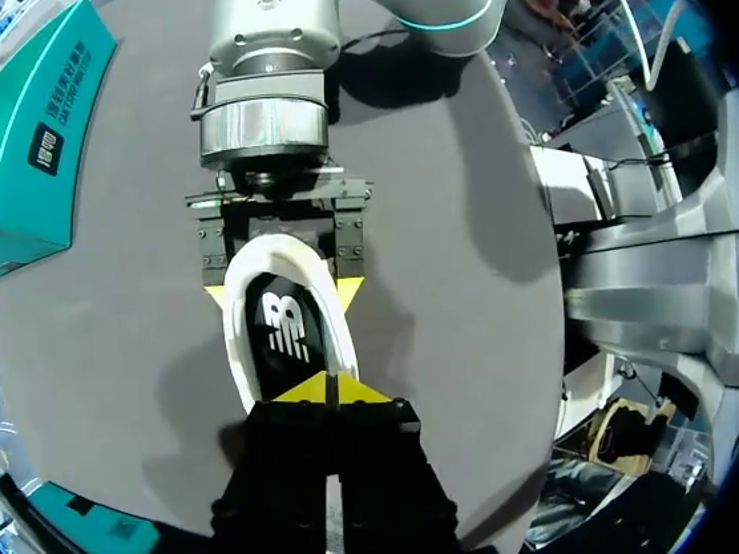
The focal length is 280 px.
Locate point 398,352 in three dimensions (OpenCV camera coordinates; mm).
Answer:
(29, 74, 270)

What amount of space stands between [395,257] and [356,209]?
0.288ft

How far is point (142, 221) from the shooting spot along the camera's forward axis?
21.7 cm

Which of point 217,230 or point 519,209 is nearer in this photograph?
point 217,230

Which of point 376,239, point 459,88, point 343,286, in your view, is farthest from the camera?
point 459,88

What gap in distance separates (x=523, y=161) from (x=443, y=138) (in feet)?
0.41

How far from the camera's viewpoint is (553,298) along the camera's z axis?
31.8 centimetres

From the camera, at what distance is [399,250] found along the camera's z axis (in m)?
0.27

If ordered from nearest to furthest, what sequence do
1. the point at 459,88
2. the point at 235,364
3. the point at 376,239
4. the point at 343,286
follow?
the point at 235,364, the point at 343,286, the point at 376,239, the point at 459,88

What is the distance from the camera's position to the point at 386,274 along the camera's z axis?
27.0cm

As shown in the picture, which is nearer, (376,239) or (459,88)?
(376,239)

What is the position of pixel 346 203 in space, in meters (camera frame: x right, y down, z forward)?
(-0.015, -0.050, 0.187)

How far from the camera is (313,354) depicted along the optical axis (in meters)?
0.21

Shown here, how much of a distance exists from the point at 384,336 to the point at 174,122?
330 mm

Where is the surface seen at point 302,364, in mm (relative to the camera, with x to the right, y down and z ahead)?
(-52, 70, 212)

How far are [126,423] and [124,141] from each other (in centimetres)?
33.6

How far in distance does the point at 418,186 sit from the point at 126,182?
0.32m

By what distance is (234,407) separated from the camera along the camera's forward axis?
233 millimetres

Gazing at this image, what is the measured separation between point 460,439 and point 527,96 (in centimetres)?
193.7

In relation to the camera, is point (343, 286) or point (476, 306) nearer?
point (343, 286)

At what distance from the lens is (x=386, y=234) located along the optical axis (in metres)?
0.27

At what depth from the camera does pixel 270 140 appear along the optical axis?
0.10 metres

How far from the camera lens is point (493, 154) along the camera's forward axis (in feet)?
1.00
